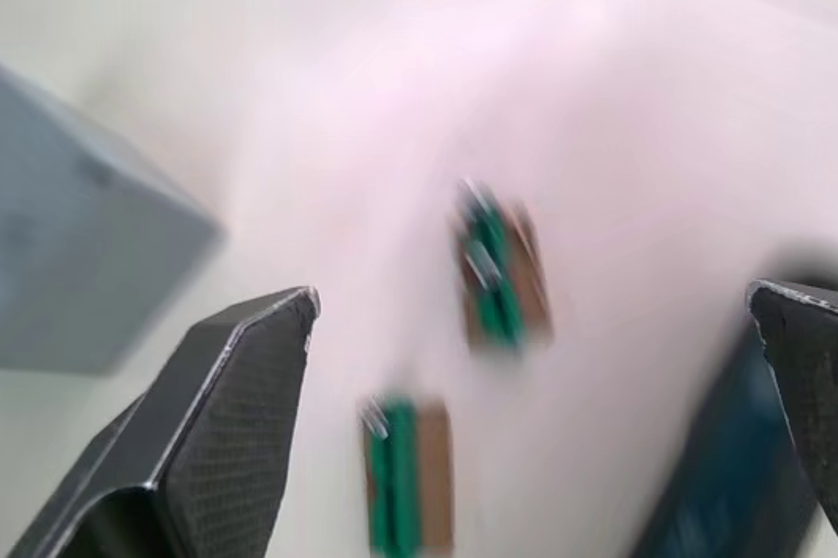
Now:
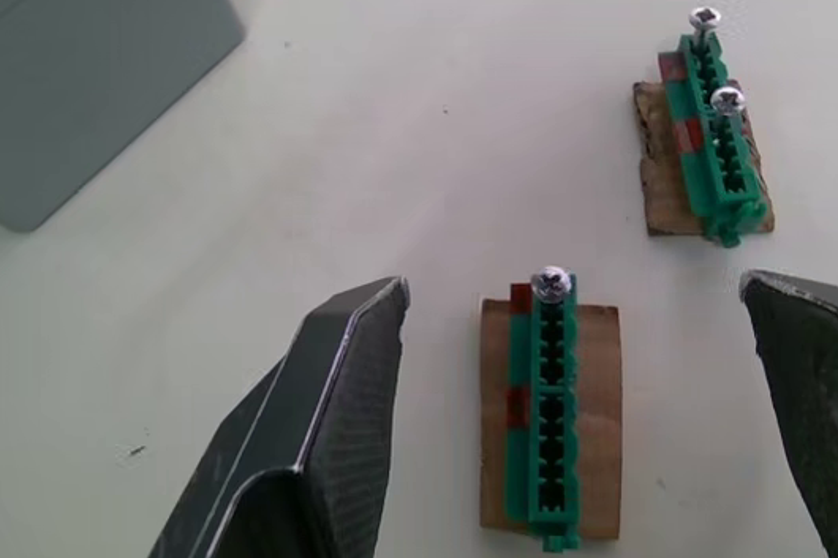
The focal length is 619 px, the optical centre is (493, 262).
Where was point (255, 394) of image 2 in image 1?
on the gripper
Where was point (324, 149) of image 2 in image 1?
hidden
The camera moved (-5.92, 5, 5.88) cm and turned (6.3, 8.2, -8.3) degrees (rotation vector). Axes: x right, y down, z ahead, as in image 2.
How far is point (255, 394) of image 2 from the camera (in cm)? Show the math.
Match in image 1: it moves with the camera, so can't triangulate
Depth ~ 6.9 cm
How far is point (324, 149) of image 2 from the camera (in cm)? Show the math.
Match in image 1: hidden, so can't triangulate
Depth ~ 15.1 cm
